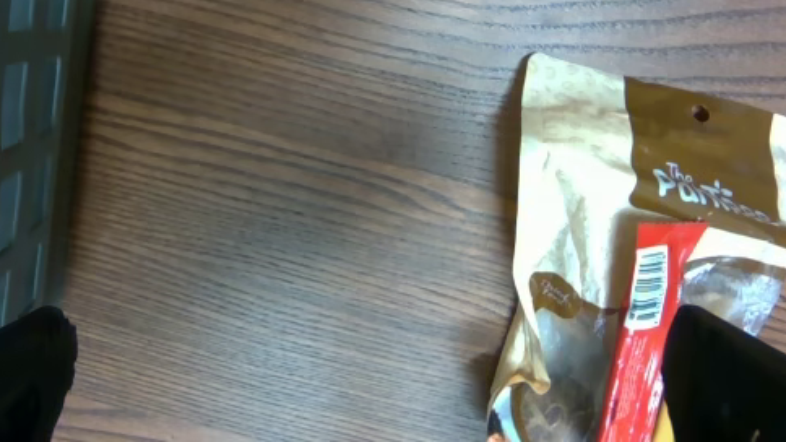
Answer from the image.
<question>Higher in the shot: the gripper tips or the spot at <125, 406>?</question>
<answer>the gripper tips</answer>
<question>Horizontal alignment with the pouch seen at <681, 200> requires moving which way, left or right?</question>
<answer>right</answer>
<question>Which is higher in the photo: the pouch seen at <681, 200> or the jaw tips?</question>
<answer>the pouch seen at <681, 200></answer>
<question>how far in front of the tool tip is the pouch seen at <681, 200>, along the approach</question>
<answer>about 102 millimetres</answer>
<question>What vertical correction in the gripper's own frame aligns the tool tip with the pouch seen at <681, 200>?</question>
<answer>down 34 millimetres</answer>
